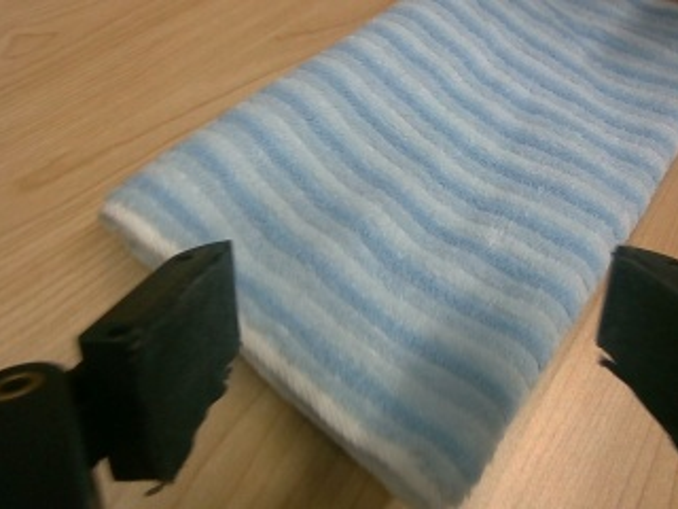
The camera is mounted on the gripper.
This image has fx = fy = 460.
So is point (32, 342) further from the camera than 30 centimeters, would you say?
No.
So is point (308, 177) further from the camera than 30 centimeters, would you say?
No.
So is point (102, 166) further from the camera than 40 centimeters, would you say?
No.
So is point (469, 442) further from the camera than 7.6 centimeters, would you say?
Yes.
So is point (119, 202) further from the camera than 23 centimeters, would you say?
No.
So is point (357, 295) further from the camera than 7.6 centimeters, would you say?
Yes.
